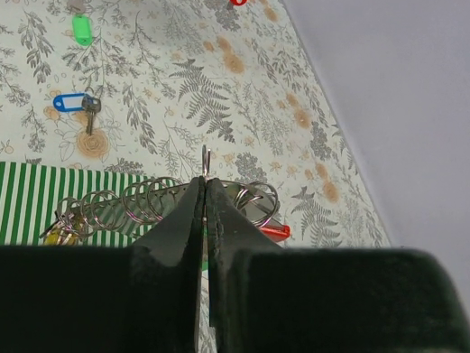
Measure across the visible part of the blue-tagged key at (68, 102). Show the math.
Actual size ≈ 3.2 cm
Edges: (53, 102), (81, 102)
Size in the image = 81 - 53 = 28 px
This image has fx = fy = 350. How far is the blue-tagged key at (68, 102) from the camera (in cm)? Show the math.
Distance from the camera = focal length · actual size / size in the image = 350 · 3.2 / 28 = 40.0 cm
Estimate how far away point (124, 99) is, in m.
0.48
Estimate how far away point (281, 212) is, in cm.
54.9
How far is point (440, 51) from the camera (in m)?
0.61
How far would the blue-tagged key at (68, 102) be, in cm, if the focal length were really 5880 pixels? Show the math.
Distance from the camera = focal length · actual size / size in the image = 5880 · 3.2 / 28 = 672.0 cm
